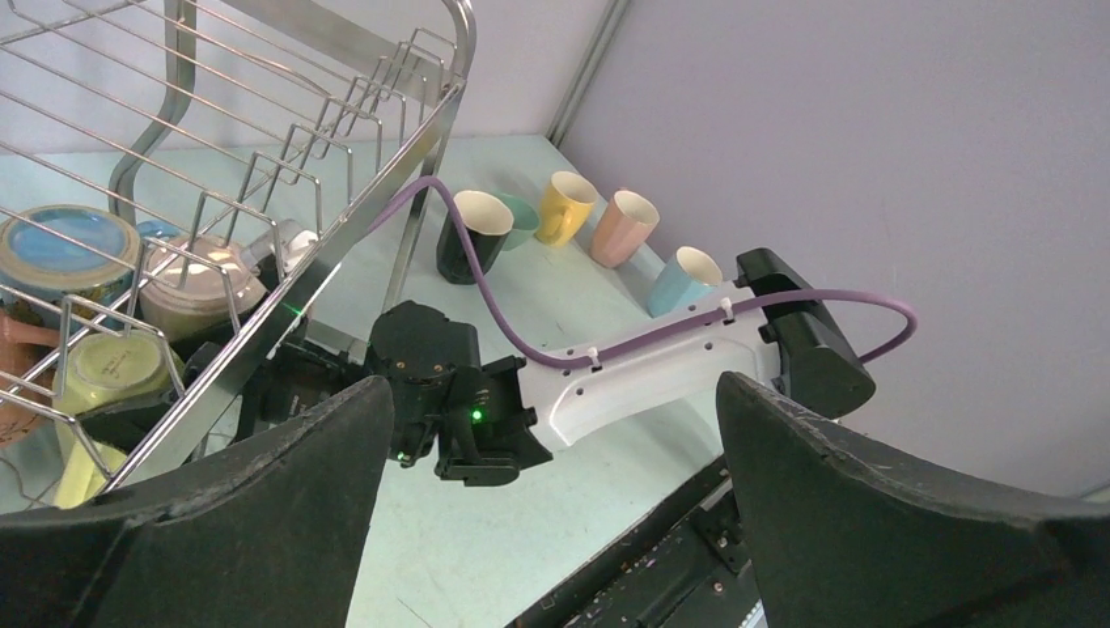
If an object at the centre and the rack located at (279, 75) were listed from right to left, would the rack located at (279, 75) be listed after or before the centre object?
After
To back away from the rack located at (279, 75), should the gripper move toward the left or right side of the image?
Right
